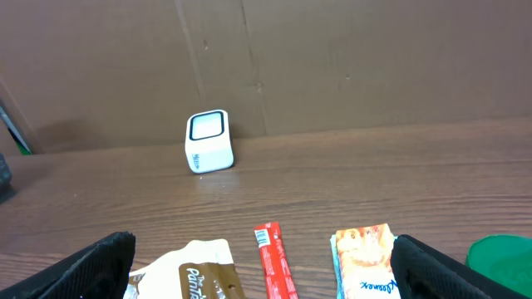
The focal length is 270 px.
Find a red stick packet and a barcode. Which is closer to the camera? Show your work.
Red stick packet: pixel (278, 275), depth: about 28.4 cm
Barcode: pixel (261, 233), depth: about 34.2 cm
Depths: 28.4 < 34.2
Closer to the camera: red stick packet
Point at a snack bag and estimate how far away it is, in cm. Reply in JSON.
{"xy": [193, 273], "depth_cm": 28.5}
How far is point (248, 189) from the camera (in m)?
0.455
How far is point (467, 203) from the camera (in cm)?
33.7
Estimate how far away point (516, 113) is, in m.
0.512
